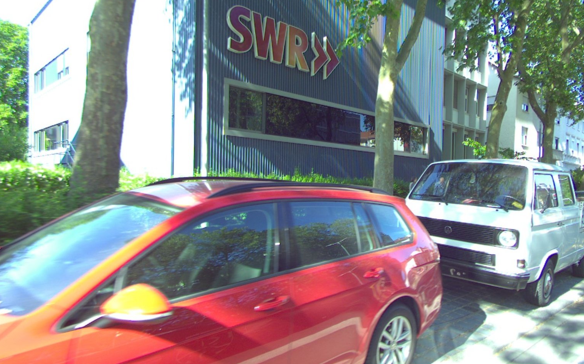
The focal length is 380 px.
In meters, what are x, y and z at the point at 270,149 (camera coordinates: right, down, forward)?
(-0.83, -1.18, 14.51)

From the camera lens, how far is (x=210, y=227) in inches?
122

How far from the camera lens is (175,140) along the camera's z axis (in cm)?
1322

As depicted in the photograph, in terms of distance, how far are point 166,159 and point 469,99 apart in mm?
24484

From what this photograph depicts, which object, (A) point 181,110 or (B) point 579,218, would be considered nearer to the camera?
(B) point 579,218

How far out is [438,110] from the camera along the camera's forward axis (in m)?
22.9

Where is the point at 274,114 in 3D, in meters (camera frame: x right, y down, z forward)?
(-0.67, -2.51, 14.72)

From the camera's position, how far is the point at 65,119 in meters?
21.8

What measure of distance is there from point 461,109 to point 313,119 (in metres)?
16.7

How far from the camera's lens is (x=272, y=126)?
14603 millimetres

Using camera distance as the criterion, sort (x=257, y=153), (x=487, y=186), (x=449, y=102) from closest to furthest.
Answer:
(x=487, y=186), (x=257, y=153), (x=449, y=102)

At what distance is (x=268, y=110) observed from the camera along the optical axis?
14.6 m

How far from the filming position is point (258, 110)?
14.9 metres

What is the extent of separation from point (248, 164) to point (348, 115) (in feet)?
19.8

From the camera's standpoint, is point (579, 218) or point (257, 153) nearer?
point (579, 218)

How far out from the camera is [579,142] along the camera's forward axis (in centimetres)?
5003

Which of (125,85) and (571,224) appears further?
(571,224)

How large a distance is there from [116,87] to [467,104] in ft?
92.2

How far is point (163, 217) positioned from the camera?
6.38 ft

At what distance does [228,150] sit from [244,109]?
4268 millimetres

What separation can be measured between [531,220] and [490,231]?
456 mm

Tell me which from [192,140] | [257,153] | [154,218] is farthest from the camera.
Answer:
[257,153]

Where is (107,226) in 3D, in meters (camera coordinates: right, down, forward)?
(-0.98, 0.23, 2.00)
